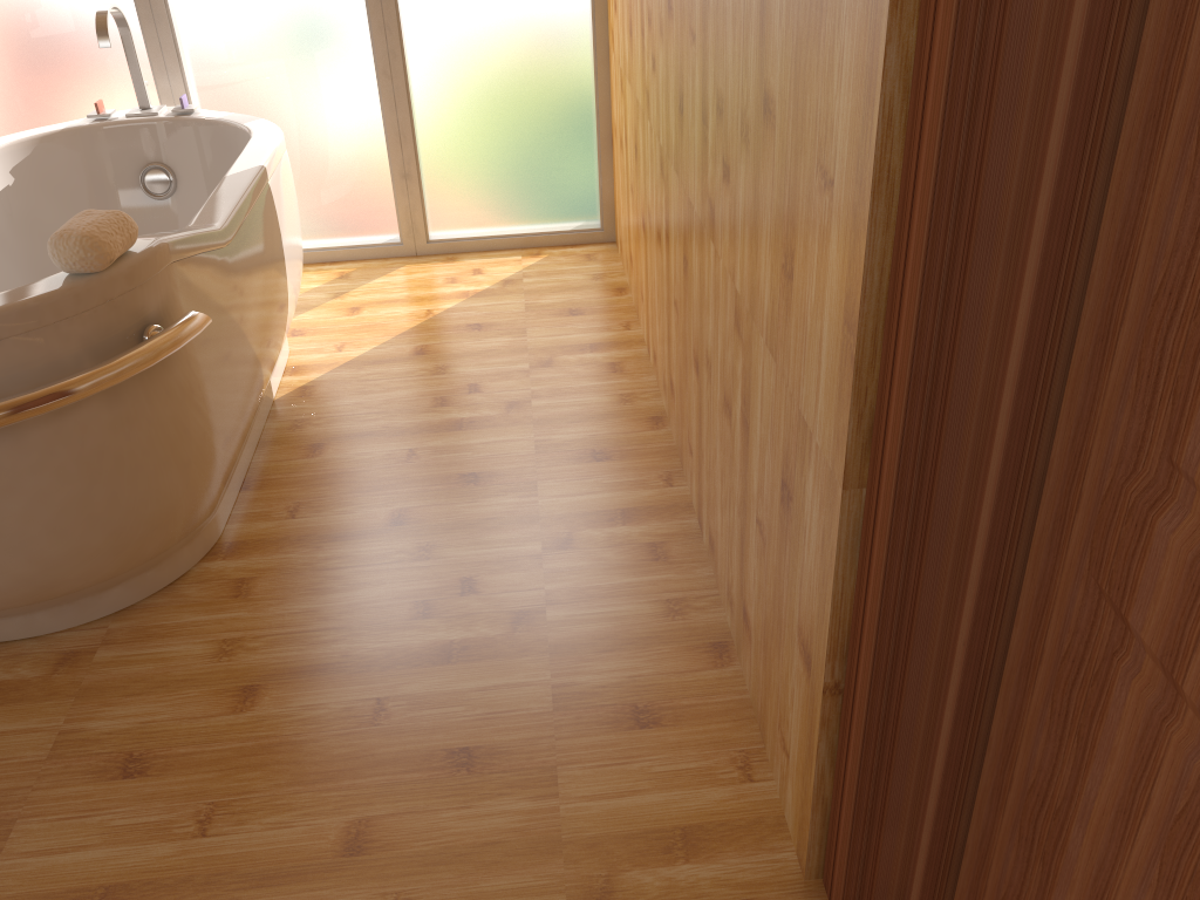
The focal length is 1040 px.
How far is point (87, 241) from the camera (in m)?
1.645
